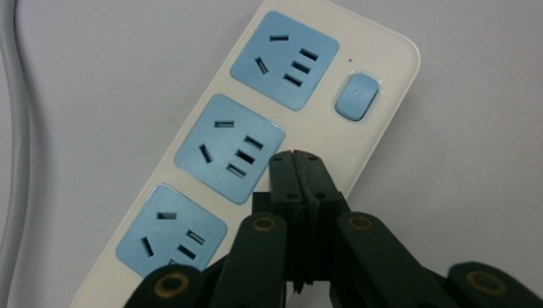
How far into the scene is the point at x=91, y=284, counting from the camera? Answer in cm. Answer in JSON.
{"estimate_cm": 11.3}
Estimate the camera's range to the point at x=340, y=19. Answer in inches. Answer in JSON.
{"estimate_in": 4.8}
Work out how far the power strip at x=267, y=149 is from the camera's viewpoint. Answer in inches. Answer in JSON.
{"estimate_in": 4.5}
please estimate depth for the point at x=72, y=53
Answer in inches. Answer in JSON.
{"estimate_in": 6.6}
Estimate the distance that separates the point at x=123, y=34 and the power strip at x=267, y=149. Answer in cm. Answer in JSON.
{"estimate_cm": 11.7}
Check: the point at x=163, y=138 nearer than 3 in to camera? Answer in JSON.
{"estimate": false}
